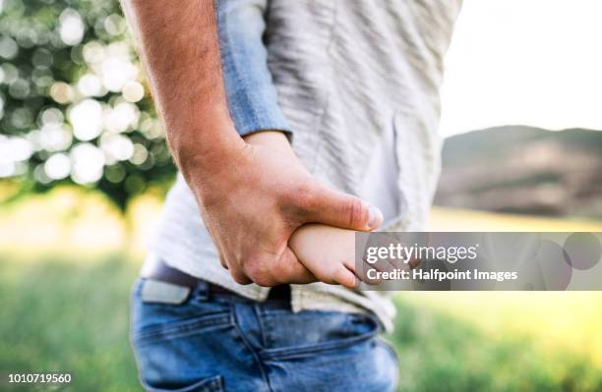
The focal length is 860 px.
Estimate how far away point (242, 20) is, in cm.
93.4
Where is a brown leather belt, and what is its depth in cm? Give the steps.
Position in the image: (192, 281)
Edge pixels: (143, 269), (288, 297)
Size in pixels = √((288 - 143)² + (297 - 269)²) = 148 px
Physical size ≈ 17.0 cm
Distance from the camera = focal length × physical size / size in pixels = 860 × 17.0 / 148 = 98.8 cm
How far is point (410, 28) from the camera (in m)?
0.967
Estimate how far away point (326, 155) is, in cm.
94.5
